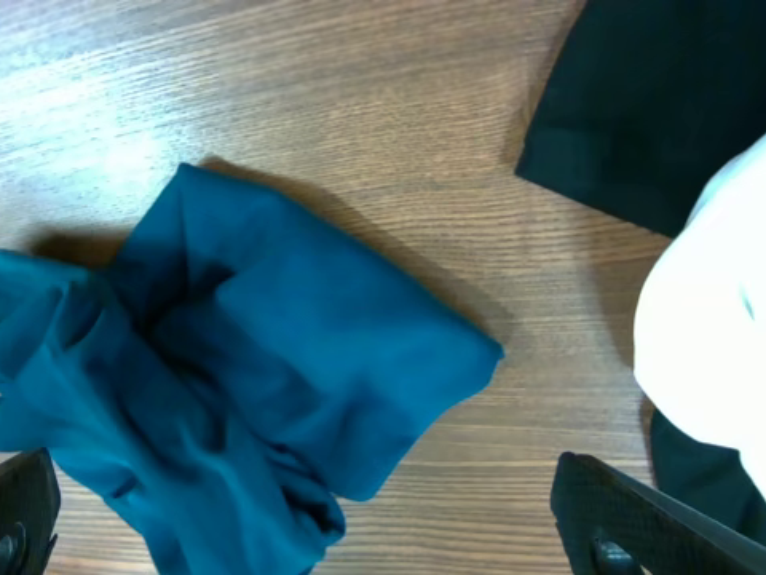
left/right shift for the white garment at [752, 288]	right 17.2 cm
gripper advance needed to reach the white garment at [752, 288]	11.4 cm
